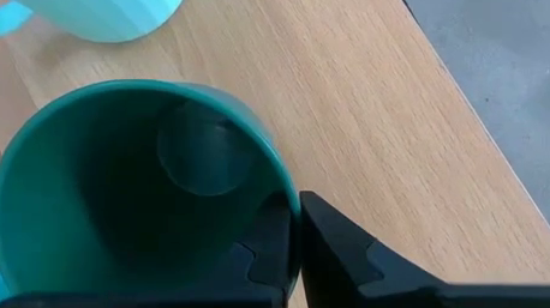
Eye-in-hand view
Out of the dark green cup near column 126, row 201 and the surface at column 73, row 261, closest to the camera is the surface at column 73, row 261.
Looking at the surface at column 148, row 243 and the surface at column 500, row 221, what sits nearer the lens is the surface at column 148, row 243.
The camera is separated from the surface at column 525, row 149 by 1198 mm.
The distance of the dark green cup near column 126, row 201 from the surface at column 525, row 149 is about 1331 mm.
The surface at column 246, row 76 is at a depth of 203 mm.
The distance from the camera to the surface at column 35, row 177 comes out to 98 mm.
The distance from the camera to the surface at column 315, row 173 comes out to 203 mm.
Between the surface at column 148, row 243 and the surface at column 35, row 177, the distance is 50 mm.
